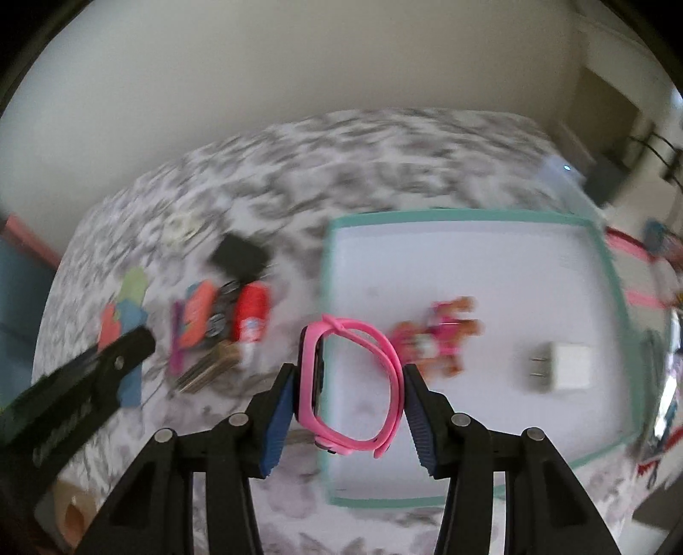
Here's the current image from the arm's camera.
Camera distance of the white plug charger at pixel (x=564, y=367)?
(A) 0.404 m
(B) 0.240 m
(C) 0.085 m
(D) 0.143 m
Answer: D
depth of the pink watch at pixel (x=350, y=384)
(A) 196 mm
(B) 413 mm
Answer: A
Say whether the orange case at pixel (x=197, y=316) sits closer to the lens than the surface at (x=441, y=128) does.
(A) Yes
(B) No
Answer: A
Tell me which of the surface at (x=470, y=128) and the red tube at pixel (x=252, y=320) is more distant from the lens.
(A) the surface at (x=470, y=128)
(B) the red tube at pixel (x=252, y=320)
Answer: A
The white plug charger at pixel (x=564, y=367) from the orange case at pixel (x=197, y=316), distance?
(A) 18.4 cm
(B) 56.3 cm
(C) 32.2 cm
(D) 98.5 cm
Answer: C
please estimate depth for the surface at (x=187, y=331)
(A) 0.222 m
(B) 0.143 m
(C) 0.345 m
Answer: A
